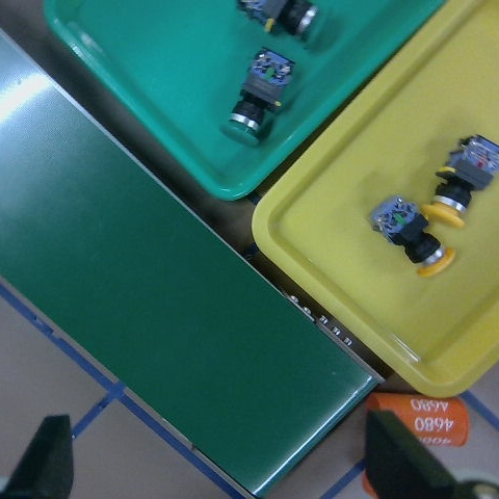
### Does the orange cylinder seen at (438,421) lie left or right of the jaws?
Right

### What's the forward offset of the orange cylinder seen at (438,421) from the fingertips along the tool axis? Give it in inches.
Approximately 10.1 inches

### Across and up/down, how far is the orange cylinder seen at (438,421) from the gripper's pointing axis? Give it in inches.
8.5 inches to the right, 4.9 inches down

